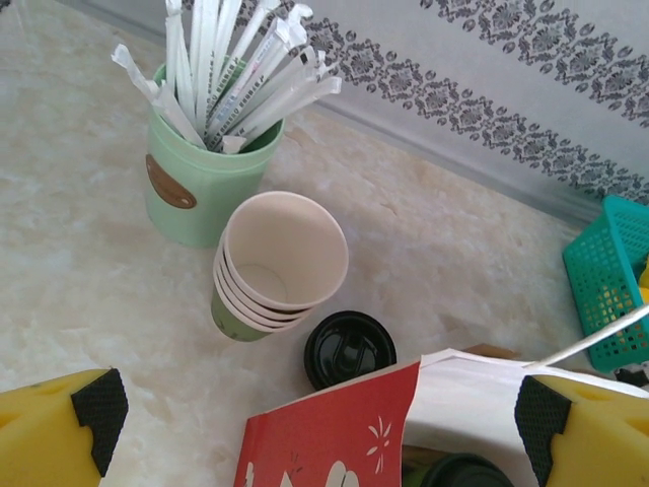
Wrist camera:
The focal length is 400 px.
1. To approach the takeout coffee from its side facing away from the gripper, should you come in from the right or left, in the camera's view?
right
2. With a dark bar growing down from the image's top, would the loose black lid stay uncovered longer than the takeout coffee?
no
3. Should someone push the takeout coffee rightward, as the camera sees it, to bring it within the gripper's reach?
no
